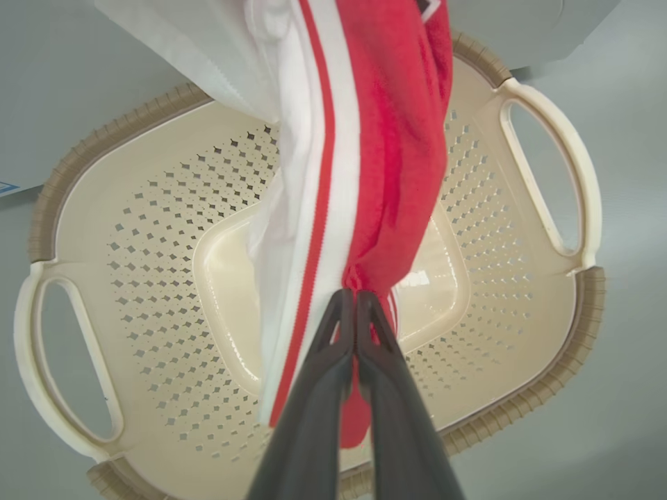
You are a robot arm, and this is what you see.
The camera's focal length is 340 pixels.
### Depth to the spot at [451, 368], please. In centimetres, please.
22 cm

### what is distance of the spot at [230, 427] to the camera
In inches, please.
9 in

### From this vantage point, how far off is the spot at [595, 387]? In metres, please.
0.30 m

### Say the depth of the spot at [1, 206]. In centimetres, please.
29 cm

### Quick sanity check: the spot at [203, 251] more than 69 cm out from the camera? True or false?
false

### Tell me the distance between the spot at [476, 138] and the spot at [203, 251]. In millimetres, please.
226 mm

